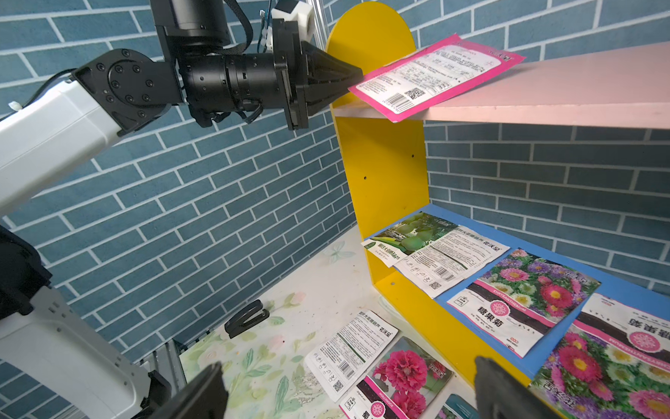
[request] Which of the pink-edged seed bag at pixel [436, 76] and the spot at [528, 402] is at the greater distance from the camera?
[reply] pink-edged seed bag at pixel [436, 76]
